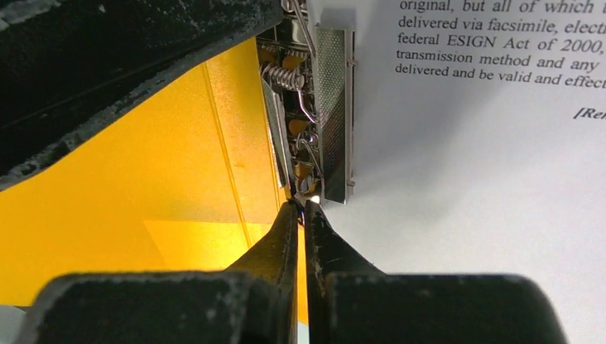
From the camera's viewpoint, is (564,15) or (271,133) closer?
(564,15)

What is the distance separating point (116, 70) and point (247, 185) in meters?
0.077

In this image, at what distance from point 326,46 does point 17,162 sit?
0.242 feet

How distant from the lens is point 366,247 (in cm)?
15.2

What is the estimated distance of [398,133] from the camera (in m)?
0.109

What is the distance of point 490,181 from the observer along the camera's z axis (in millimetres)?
112

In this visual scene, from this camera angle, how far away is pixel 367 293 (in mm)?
33

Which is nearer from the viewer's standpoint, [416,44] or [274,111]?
[416,44]

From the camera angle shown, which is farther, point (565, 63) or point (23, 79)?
point (565, 63)

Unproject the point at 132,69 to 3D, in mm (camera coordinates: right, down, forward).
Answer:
(-34, -20, 70)

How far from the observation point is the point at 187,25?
0.072 metres

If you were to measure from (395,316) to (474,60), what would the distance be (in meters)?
0.079

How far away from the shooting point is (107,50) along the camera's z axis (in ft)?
0.214

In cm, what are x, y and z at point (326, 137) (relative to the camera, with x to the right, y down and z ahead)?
(0.8, -1.1, 11.8)

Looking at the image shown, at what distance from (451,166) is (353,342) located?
92 mm

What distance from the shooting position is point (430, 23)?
8.6 centimetres

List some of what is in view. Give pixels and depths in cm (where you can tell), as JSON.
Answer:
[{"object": "folder", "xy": [157, 191]}, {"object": "metal spring clip", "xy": [332, 107], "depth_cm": 10.9}, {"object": "files", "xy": [488, 198], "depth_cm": 11.6}]

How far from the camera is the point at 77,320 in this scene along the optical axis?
32 millimetres
